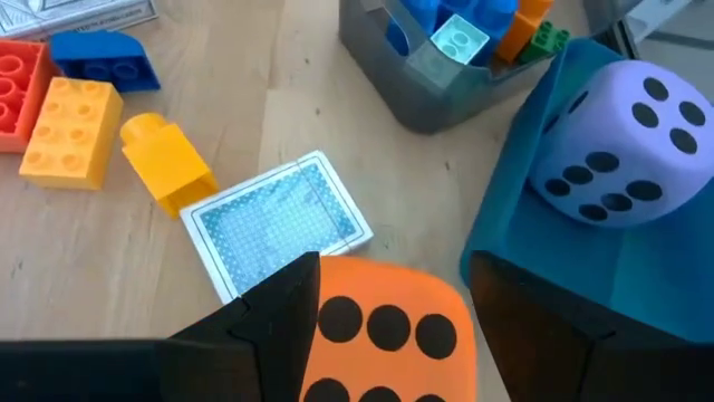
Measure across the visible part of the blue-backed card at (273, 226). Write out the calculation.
Actual size ≈ 9.0 cm
Edge pixels: (200, 259), (348, 193)
Size in the image = √((348 - 200)² + (259 - 193)²) = 162 px
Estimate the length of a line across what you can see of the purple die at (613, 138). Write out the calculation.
Actual size ≈ 9.0 cm
Edge pixels: (572, 97), (681, 205)
Size in the image = √((681 - 572)² + (205 - 97)²) = 153 px
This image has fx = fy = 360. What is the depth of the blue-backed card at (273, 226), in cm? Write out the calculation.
Distance = focal length · actual size / size in the image = 360 · 9.0 / 162 = 20.0 cm
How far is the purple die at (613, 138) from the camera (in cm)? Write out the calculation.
Distance = focal length · actual size / size in the image = 360 · 9.0 / 153 = 21.2 cm
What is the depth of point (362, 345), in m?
0.132
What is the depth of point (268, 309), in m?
0.068
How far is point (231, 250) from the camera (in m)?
0.196
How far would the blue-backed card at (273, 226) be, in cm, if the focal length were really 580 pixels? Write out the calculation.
Distance = focal length · actual size / size in the image = 580 · 9.0 / 162 = 32.2 cm
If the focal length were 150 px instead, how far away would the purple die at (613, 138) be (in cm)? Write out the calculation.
Distance = focal length · actual size / size in the image = 150 · 9.0 / 153 = 8.8 cm
